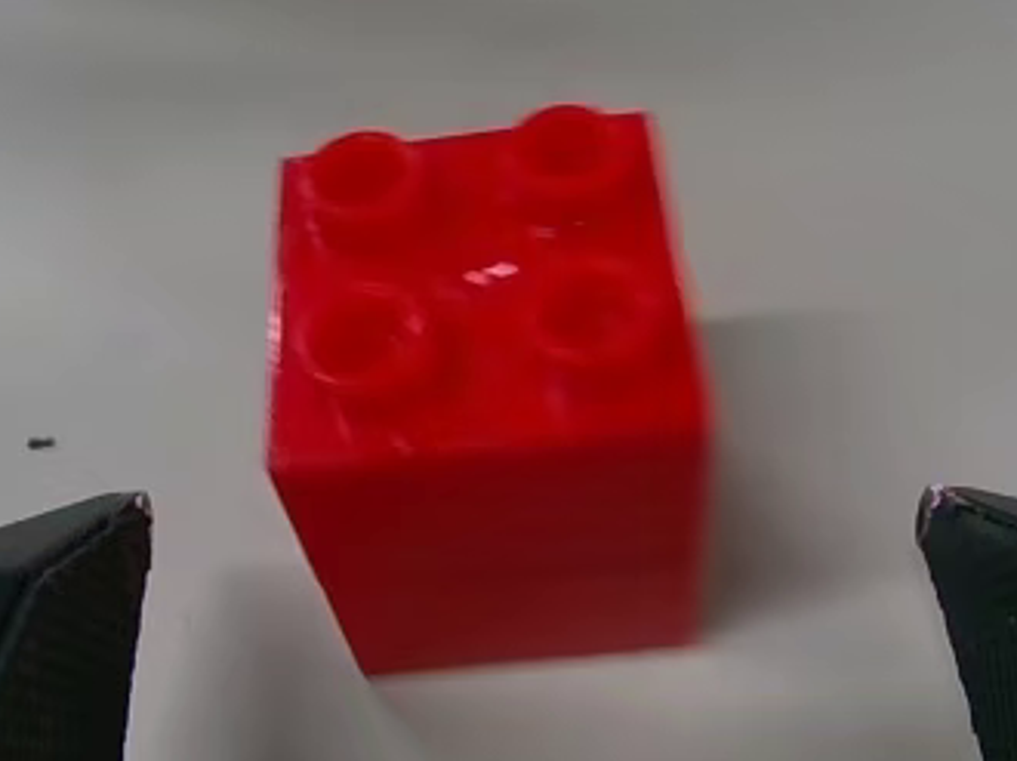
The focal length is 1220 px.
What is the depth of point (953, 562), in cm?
9.3
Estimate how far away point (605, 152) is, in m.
0.098
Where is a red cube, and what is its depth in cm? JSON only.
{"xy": [488, 414], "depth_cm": 8.8}
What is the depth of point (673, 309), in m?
0.090
